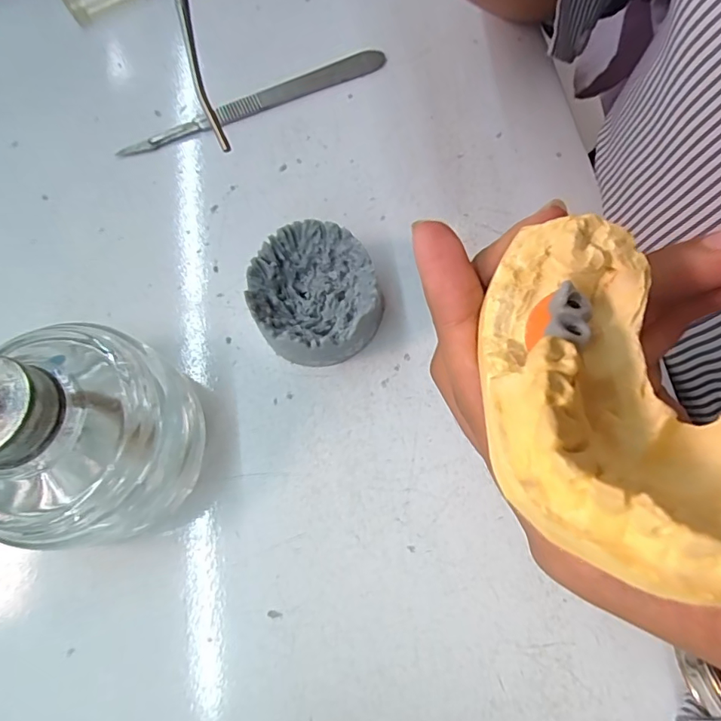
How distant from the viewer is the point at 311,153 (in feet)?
0.77

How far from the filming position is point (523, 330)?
0.314 feet

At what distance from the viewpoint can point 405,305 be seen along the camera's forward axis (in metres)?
0.21

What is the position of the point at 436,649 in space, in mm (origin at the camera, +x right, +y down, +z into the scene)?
(26, 100, 168)

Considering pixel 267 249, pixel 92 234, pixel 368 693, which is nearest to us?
pixel 368 693

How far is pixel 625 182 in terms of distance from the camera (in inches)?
8.59

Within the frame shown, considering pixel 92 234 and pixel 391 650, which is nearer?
pixel 391 650

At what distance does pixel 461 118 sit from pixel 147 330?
0.18 meters

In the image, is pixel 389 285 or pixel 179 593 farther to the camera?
pixel 389 285

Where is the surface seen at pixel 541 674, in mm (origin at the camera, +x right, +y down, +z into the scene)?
(61, 107, 165)

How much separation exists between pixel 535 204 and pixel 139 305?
182 mm

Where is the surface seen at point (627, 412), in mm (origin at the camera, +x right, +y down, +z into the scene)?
(45, 9, 82)

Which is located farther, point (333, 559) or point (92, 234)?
point (92, 234)

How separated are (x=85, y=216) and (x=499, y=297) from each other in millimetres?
214

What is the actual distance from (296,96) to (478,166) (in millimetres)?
99

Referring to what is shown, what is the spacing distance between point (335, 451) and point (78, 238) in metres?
0.15

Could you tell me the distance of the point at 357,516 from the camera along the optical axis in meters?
0.18

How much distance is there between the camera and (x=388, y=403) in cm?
19.6

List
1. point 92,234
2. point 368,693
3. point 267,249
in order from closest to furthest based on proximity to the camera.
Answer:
1. point 368,693
2. point 267,249
3. point 92,234

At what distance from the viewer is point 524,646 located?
16.8 centimetres

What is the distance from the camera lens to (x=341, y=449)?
0.625 feet

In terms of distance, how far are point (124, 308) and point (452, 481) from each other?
156mm

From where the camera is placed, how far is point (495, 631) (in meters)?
0.17
